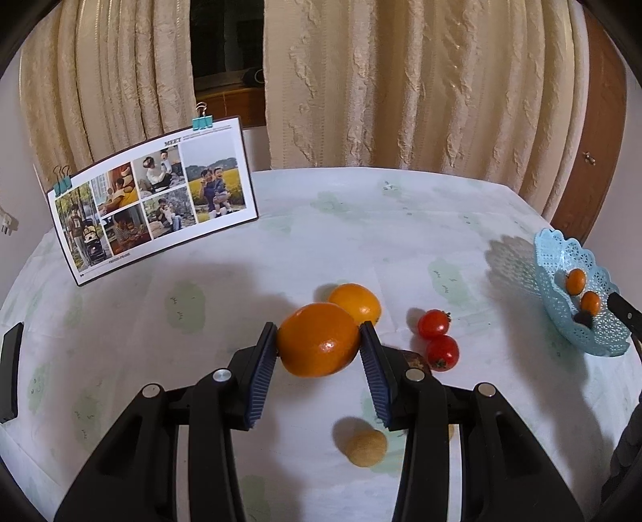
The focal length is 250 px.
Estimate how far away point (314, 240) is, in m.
0.292
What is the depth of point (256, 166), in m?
0.661
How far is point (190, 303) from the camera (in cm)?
21.9
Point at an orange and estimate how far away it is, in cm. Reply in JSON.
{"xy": [317, 341], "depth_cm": 10.5}
